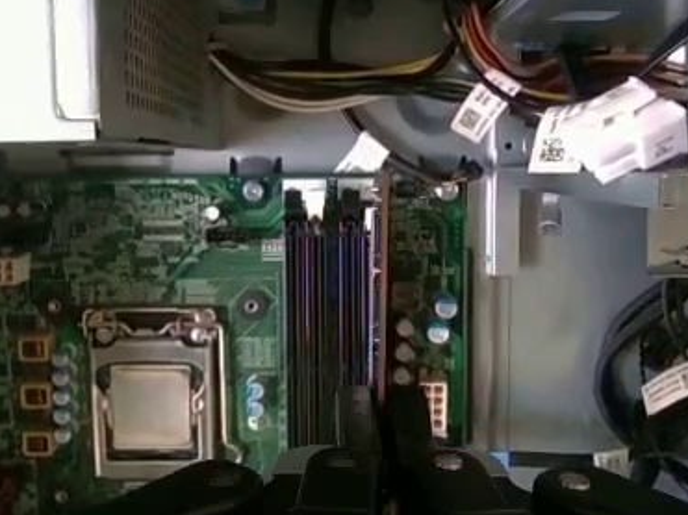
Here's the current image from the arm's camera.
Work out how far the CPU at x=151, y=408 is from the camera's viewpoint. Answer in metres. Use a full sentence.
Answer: The distance from the camera to the CPU at x=151, y=408 is 0.278 metres.
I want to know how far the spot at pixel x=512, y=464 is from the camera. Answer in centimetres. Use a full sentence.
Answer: Looking through the camera, the spot at pixel x=512, y=464 is about 27.7 centimetres away.
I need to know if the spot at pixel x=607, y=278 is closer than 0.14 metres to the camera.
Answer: No.
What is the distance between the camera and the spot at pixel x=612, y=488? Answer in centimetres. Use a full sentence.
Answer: From where the picture was taken, the spot at pixel x=612, y=488 is about 11.2 centimetres away.
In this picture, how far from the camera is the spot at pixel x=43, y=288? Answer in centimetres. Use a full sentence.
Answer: The spot at pixel x=43, y=288 lies at roughly 27.6 centimetres from the camera.
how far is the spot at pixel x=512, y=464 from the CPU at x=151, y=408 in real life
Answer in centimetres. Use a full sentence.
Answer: A string stretched from the CPU at x=151, y=408 to the spot at pixel x=512, y=464 would measure 13.6 centimetres.
